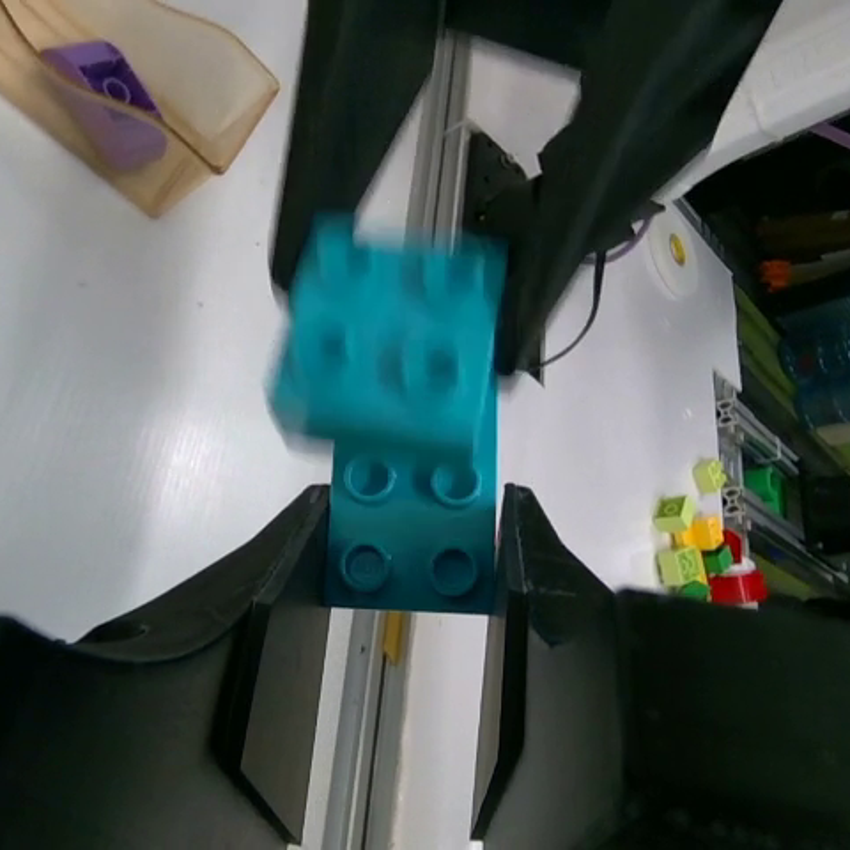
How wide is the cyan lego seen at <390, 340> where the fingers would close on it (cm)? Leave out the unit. 3.1
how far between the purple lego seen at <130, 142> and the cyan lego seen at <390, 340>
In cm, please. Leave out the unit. 29.4
